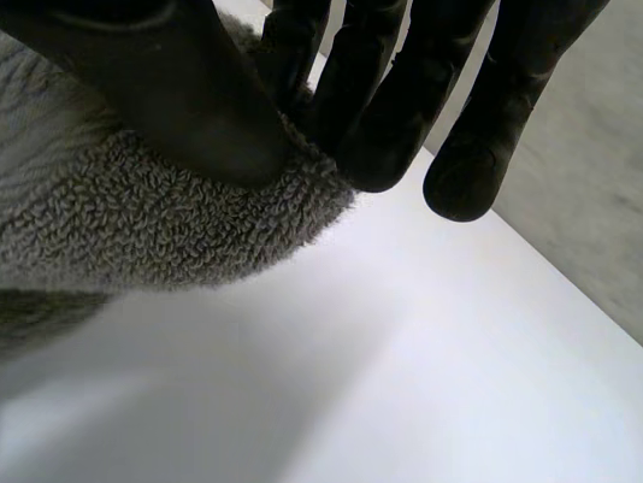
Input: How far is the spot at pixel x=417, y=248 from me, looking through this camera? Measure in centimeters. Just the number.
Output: 43.6
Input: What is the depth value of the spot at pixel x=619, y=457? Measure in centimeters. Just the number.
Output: 39.3
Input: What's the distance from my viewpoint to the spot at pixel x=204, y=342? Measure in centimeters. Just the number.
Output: 28.4
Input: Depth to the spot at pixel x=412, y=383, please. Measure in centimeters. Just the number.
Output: 34.2
